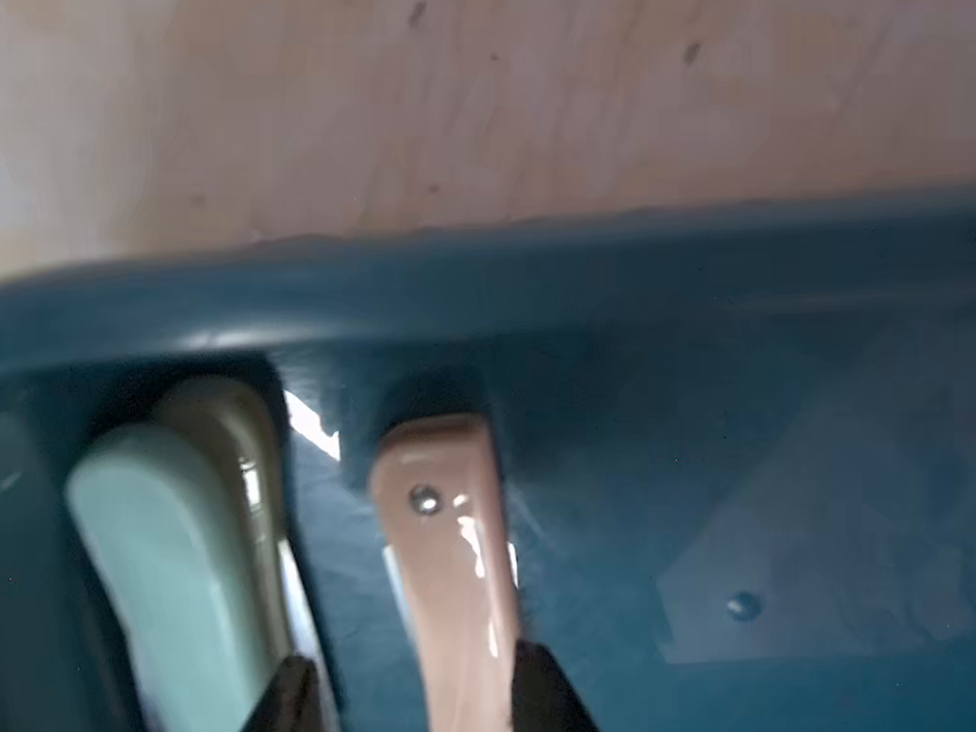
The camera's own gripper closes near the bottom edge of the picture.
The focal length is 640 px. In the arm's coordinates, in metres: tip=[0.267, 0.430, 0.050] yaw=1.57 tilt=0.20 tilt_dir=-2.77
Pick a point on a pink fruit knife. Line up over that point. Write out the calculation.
Pink fruit knife: pixel (455, 612)
Spot straight below the gripper: (430, 618)
Offset right in the picture ≈ 0.004 m
Offset up in the picture ≈ 0.002 m
Picture right, in the arm's axes = (cos(yaw), sin(yaw)) = (cos(1.57), sin(1.57)) = (0.001, 1.000)
Picture up, in the arm's axes = (-sin(yaw), cos(yaw)) = (-1.000, 0.001)
Move = offset right · picture right + offset up · picture up = 0.004 · (0.001, 1.000) + 0.002 · (-1.000, 0.001) = (-0.002, 0.004) m
Target = tip + move = (0.267, 0.430) + (-0.002, 0.004) = (0.265, 0.434) m
Length of the move = √((-0.002)² + 0.004²) = 0.004 m
Lined up to begin with (within 0.02 m)? 0.004 < 0.02, so yes
